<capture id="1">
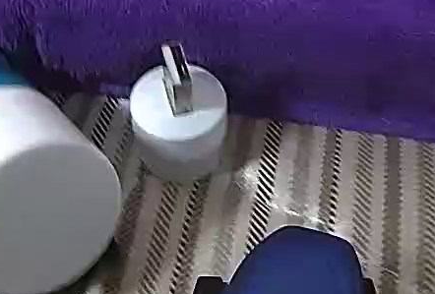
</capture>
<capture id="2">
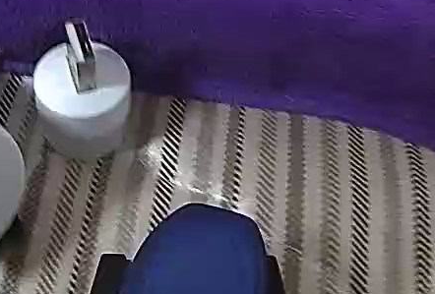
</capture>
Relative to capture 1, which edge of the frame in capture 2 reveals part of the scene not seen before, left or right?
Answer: right
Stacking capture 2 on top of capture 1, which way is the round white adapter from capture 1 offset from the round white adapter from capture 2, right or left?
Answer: right
